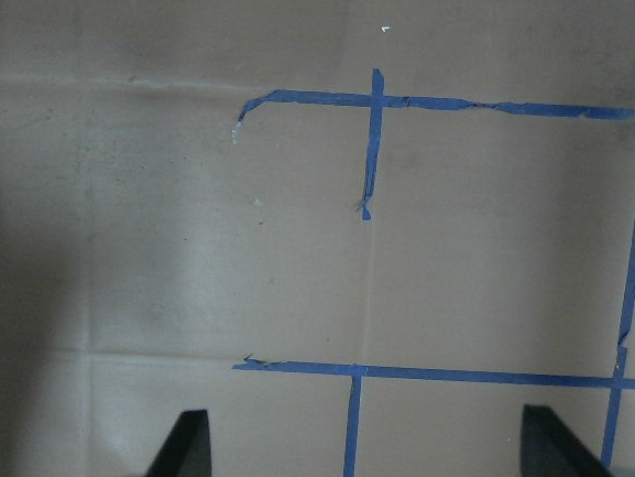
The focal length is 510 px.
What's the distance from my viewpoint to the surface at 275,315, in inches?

about 18.1 in

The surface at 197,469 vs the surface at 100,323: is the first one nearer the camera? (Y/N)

Y

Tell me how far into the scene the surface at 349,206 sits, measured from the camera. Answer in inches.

about 17.5 in

